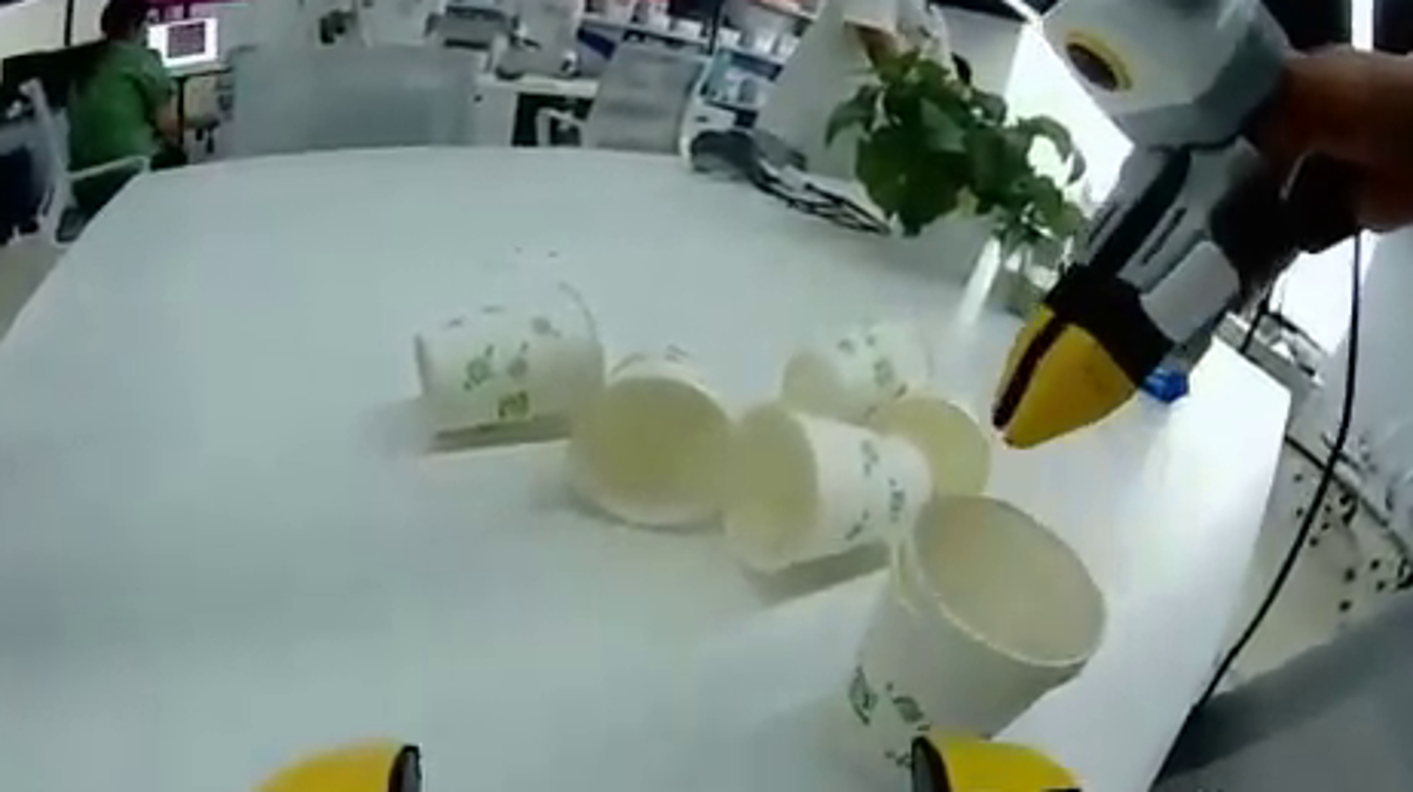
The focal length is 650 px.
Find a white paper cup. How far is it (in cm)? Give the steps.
Position in the image: (503, 365)
Endpoints: (419, 382), (599, 346)
Apparent size = √((599 − 419)² + (382 − 346)²) = 184 px
Real size ≈ 9.2 cm
Distance = focal length × real size ÷ apparent size = 650 × 9.2 ÷ 184 = 32.5 cm
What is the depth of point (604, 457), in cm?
28.8
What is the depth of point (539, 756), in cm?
19.5
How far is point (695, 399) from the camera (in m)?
0.272
